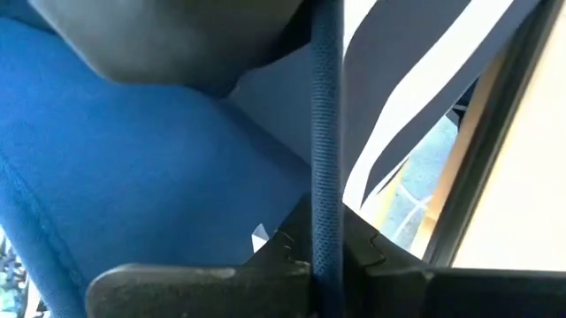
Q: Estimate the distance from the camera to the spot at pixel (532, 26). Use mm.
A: 244 millimetres
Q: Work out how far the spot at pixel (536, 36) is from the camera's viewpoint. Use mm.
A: 241 millimetres
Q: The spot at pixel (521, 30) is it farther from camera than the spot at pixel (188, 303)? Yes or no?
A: yes
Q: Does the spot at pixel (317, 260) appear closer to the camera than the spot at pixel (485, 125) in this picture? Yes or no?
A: yes
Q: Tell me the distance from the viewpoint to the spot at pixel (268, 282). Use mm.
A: 35 millimetres
